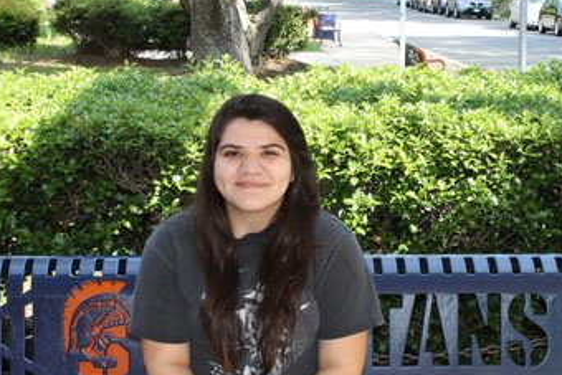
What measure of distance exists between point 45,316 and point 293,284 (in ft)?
3.86

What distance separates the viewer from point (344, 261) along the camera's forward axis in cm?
320

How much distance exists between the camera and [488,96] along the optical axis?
241 inches

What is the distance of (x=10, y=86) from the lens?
616cm

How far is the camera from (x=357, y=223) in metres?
4.81

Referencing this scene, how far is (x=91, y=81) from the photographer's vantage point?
669 centimetres

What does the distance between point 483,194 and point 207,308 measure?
1.98 meters

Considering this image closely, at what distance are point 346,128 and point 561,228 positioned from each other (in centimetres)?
99

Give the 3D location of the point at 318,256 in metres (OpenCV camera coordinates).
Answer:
(0.10, 0.19, 3.21)

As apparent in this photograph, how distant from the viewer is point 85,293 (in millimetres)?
3957

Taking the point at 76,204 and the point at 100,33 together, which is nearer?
the point at 76,204

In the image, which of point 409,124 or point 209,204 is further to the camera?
point 409,124

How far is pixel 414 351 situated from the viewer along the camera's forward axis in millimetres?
4870

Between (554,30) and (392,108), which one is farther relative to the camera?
(554,30)

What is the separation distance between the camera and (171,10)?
91.3 ft

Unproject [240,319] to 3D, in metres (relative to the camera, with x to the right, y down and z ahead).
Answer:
(-0.11, 0.35, 3.16)

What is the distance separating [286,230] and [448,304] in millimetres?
1044

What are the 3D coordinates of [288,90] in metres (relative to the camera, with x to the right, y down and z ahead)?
(0.04, -0.53, 6.49)

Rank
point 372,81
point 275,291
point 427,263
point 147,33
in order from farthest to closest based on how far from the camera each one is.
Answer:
point 147,33 > point 372,81 > point 427,263 > point 275,291

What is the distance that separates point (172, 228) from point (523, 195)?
2055 mm

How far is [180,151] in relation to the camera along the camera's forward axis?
4841 millimetres

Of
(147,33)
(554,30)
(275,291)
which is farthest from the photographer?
(554,30)

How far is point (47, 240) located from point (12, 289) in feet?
3.08
